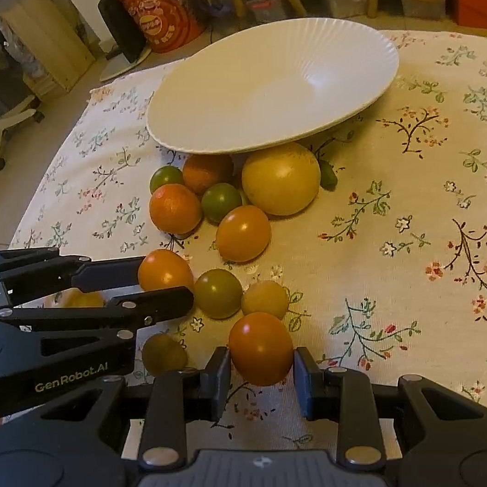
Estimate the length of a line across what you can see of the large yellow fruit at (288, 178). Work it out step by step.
Physical size ≈ 5.0 cm
Opposite edges: (243, 189), (320, 172)
Size in the image = √((320 - 243)² + (189 - 172)²) = 79 px
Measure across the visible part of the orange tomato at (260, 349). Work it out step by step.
Physical size ≈ 3.1 cm
Opposite edges: (242, 318), (280, 381)
Size in the image = √((280 - 242)² + (381 - 318)²) = 74 px
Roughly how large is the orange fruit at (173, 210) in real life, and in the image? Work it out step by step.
Physical size ≈ 3.5 cm
Opposite edges: (157, 227), (192, 192)
Size in the image = √((192 - 157)² + (227 - 192)²) = 49 px
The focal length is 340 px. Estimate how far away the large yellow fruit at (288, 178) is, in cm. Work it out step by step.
Distance from the camera = focal length × physical size / size in the image = 340 × 5.0 / 79 = 21.5 cm
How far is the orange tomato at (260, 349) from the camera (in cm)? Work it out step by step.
Distance from the camera = focal length × physical size / size in the image = 340 × 3.1 / 74 = 14.2 cm
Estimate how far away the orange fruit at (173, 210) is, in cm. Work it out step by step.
Distance from the camera = focal length × physical size / size in the image = 340 × 3.5 / 49 = 24.3 cm
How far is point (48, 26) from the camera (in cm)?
109.1
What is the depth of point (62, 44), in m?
1.214
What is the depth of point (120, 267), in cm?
20.2
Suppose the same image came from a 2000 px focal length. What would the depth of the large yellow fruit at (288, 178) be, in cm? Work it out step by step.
Distance from the camera = focal length × physical size / size in the image = 2000 × 5.0 / 79 = 126.6 cm
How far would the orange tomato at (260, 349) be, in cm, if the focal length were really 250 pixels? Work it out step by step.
Distance from the camera = focal length × physical size / size in the image = 250 × 3.1 / 74 = 10.5 cm
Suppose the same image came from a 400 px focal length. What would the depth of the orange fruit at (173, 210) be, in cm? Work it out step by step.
Distance from the camera = focal length × physical size / size in the image = 400 × 3.5 / 49 = 28.6 cm
